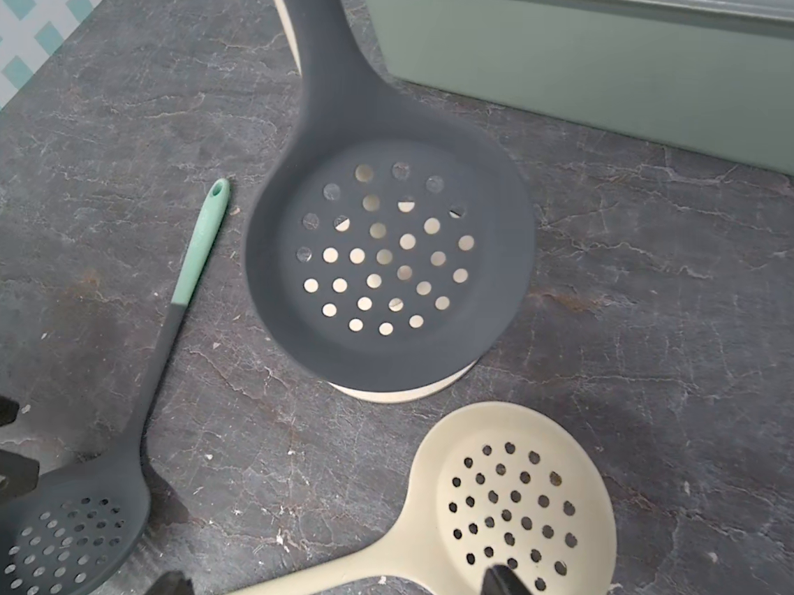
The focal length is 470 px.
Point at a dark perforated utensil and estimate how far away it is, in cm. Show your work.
Position in the image: (392, 219)
Edges: (279, 162), (517, 171)
Apparent size = √((517 - 279)² + (171 - 162)²) = 238 px
Actual size ≈ 8.6 cm
Distance from the camera = focal length × actual size / apparent size = 470 × 8.6 / 238 = 17.0 cm
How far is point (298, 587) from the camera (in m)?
0.261
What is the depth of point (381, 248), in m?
0.187
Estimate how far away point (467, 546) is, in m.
0.247
